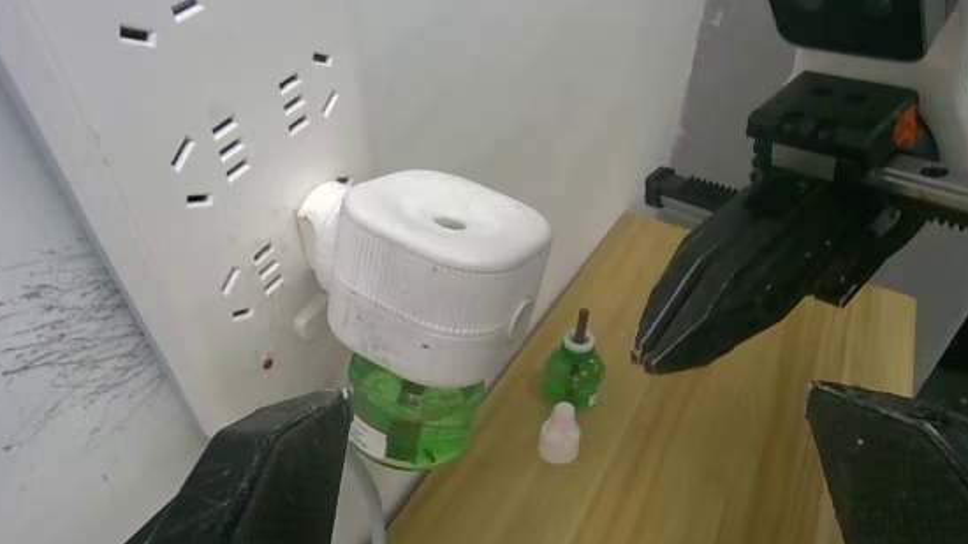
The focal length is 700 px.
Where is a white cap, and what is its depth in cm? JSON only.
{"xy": [560, 439], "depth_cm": 45.4}
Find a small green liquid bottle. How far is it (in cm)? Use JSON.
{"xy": [410, 425], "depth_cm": 19.9}
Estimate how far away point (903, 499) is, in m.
0.079
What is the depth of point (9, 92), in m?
0.127
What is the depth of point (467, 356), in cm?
18.0
